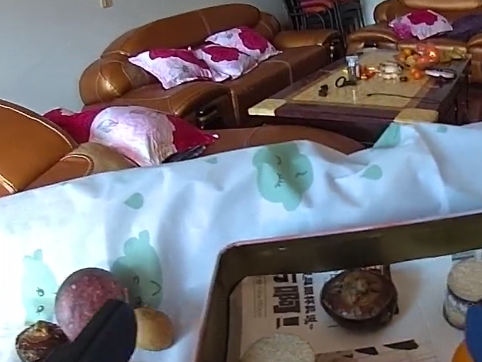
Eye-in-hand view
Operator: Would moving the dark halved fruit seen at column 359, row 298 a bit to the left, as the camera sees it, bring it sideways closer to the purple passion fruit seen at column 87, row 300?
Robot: yes
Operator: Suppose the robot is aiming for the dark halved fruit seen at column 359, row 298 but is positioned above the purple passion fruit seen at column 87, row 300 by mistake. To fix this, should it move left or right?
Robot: right
